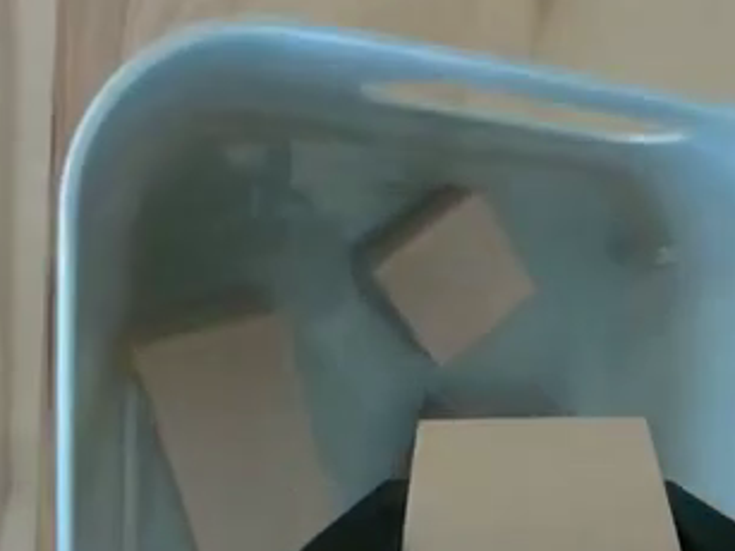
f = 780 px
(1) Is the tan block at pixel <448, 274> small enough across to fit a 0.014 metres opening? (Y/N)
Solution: N
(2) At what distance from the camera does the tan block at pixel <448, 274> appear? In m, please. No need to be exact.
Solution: 0.18
